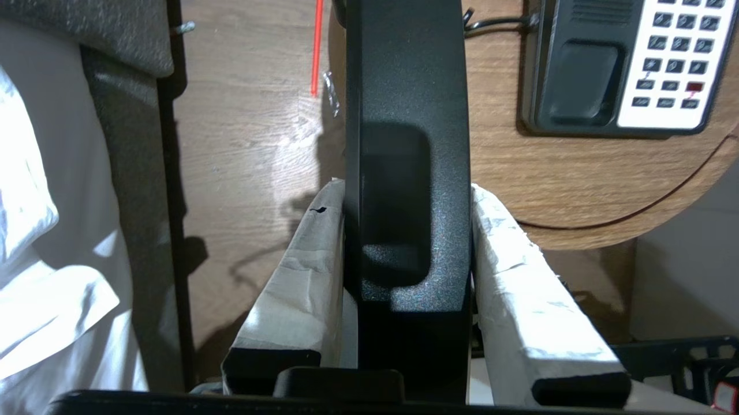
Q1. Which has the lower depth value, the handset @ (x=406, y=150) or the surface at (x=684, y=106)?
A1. Looking at the handset @ (x=406, y=150) and the surface at (x=684, y=106), the camera sits closer to the handset @ (x=406, y=150).

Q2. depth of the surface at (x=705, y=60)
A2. As far as I can tell, the surface at (x=705, y=60) is 0.273m from the camera.

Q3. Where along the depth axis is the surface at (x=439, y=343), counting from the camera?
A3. From the viewpoint of this photo, the surface at (x=439, y=343) is 0.092m away.

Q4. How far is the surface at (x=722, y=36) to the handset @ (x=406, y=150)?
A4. distance from the surface at (x=722, y=36) to the handset @ (x=406, y=150) is roughly 0.326m

